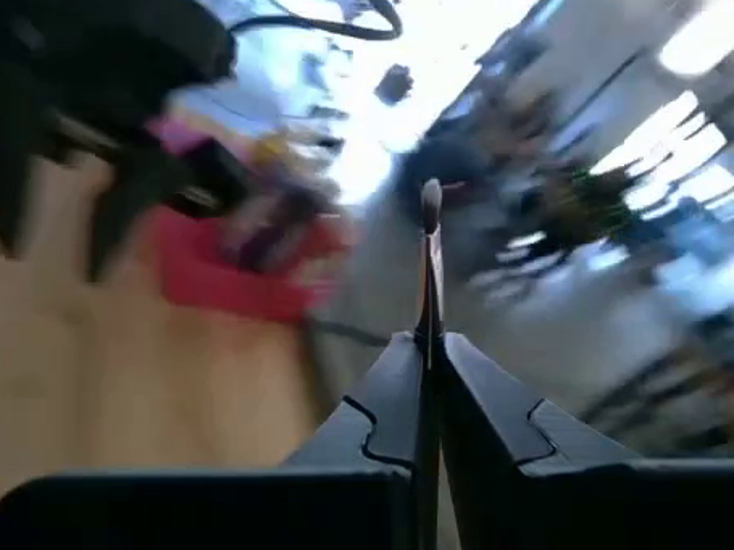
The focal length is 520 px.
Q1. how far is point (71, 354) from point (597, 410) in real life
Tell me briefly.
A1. roughly 286.3 cm

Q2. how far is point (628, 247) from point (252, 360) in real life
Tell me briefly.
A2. roughly 317.9 cm

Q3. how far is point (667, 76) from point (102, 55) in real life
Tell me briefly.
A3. roughly 383.3 cm

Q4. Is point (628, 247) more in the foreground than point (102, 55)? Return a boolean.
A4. false

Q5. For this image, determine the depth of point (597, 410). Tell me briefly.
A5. Approximately 278.3 cm.

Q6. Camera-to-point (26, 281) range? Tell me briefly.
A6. Maybe 44.9 cm.

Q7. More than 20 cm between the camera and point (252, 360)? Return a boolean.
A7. true

